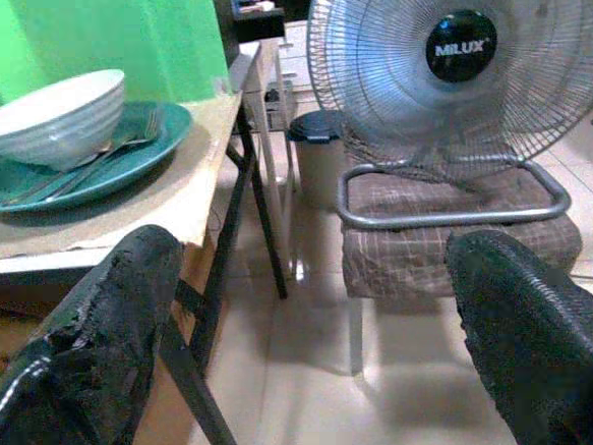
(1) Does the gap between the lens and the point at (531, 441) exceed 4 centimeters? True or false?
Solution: true
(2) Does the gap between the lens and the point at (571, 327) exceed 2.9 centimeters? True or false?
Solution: true
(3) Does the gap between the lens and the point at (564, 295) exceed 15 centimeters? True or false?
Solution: false
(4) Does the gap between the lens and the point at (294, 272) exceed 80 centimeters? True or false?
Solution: true
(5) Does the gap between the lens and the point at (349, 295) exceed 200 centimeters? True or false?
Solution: false
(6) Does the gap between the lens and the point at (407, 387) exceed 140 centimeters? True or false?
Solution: false
